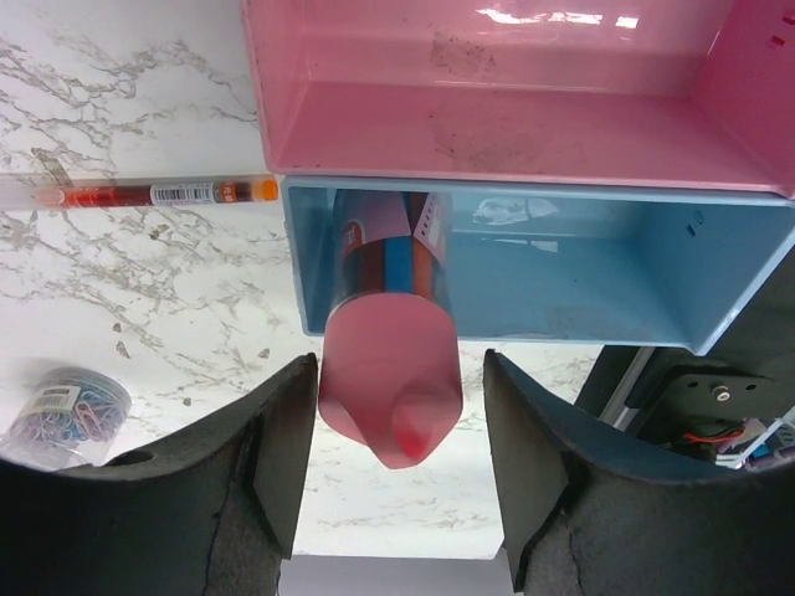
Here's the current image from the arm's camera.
Please estimate how far the blue tray at (559, 273) lies ahead of the gripper tips along its pointing axis.
A: 0.076 metres
B: 0.115 metres
A
What is the depth value of the red pen at (149, 193)?
A: 0.413 metres
B: 0.226 metres
B
distance from fingertips to the pink cylinder at (389, 373)?
A: 0.038 metres
B: 0.114 metres
C: 0.066 metres
D: 0.022 metres
D
Check: the red pen at (149, 193) lies to the left of the end effector?
A: Yes
B: No
A
